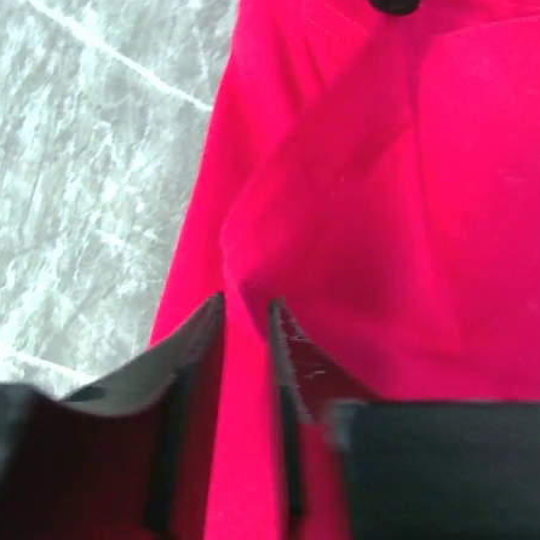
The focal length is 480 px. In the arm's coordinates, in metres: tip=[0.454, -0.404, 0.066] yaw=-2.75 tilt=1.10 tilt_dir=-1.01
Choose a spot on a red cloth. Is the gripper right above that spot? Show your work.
Red cloth: pixel (431, 176)
Spot straight below the gripper: (278, 316)
Offset right in the picture: about 0.058 m
Offset up in the picture: about 0.049 m
Picture right, in the arm's axes = (cos(yaw), sin(yaw)) = (cos(-2.75), sin(-2.75)) = (-0.924, -0.382)
Picture up, in the arm's axes = (-sin(yaw), cos(yaw)) = (0.382, -0.924)
Move = offset right * picture right + offset up * picture up = 0.058 * (-0.924, -0.382) + 0.049 * (0.382, -0.924) = (-0.035, -0.067) m
Goal = tip + move = (0.454, -0.404) + (-0.035, -0.067) = (0.419, -0.471) m
Length of the move = sqrt((-0.035)^2 + (-0.067)^2) = 0.076 m
Lined up (within 0.02 m)? 0.076 >= 0.02, so no
